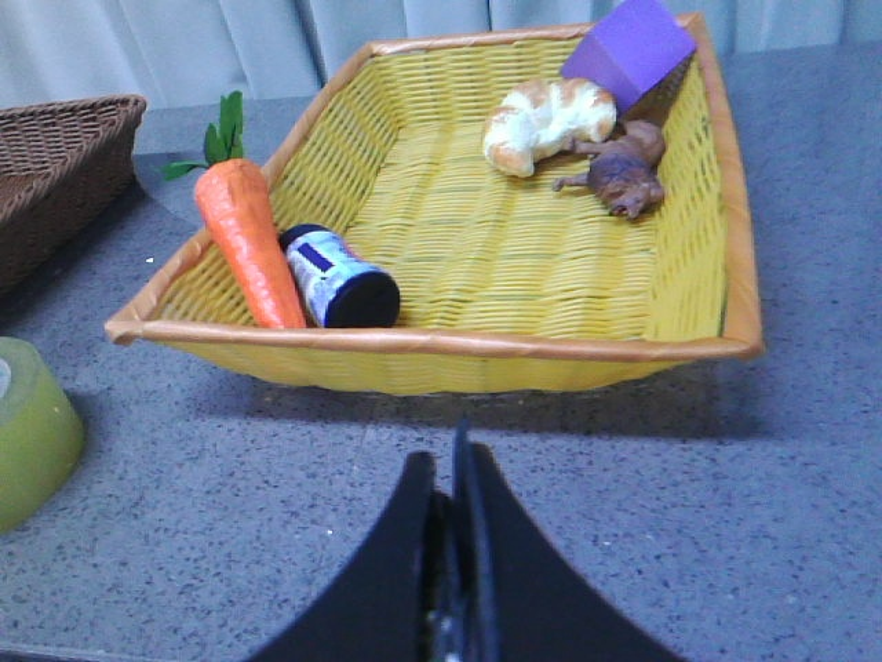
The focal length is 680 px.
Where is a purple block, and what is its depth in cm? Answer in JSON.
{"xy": [631, 48], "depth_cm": 47.7}
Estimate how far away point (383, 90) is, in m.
0.585
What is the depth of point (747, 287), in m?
0.283
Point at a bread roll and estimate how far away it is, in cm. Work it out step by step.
Location: (540, 116)
Opposite edges: (483, 149), (605, 91)
Apparent size = √((605 - 483)² + (149 - 91)²) = 135 px
Physical size ≈ 9.4 cm
Distance = focal length × physical size / apparent size = 680 × 9.4 / 135 = 47.3 cm
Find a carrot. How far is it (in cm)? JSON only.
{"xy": [234, 206], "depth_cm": 37.2}
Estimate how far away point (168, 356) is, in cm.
41.2
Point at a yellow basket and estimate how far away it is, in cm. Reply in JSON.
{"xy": [534, 290], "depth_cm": 40.1}
